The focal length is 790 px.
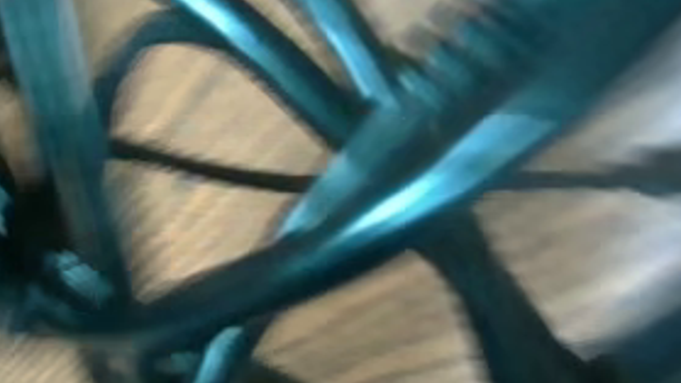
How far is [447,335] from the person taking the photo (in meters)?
0.26

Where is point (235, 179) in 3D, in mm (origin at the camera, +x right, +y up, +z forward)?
(-42, 5, 314)

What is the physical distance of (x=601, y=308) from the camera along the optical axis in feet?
0.78

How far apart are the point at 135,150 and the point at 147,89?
2.8 centimetres

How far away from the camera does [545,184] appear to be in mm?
248

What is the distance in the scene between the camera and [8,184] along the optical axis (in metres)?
0.11

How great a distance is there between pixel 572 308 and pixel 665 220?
34 mm

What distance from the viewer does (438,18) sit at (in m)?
0.27

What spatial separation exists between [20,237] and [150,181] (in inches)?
9.24

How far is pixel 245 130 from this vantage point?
312mm

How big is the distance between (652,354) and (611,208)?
0.04 meters

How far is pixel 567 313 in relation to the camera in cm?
24.4

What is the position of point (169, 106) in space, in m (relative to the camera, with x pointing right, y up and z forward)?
(-0.073, 0.037, 0.337)

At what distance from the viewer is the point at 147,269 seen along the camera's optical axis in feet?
1.13

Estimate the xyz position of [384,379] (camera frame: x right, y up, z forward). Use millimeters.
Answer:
(14, -64, 276)

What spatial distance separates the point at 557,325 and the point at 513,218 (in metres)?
0.03

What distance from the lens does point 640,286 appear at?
0.23 metres
